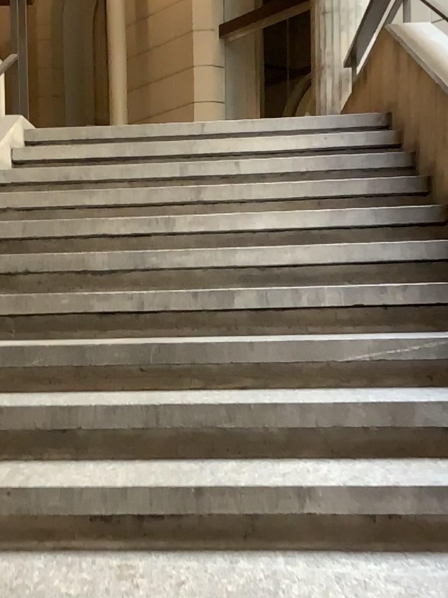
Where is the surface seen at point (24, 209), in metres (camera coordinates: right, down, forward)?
(-0.84, -0.38, 3.87)

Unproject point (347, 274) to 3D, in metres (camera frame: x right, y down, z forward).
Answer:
(0.44, -0.09, 3.30)

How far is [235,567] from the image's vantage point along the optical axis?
6.22 feet

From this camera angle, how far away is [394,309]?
9.94ft

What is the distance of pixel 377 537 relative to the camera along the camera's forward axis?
6.83 feet

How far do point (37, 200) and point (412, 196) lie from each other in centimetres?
159

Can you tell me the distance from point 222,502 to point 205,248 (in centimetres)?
158

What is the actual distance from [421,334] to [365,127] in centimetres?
214

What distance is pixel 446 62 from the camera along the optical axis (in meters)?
4.19

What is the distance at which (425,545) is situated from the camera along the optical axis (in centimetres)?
205

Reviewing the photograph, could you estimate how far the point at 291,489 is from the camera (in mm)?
2088

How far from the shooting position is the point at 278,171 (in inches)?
166

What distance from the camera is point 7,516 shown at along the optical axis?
2.09 meters

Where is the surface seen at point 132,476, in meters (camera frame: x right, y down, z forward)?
(-0.22, 0.43, 2.17)

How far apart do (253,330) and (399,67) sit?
1.97 metres

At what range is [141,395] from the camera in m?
2.58
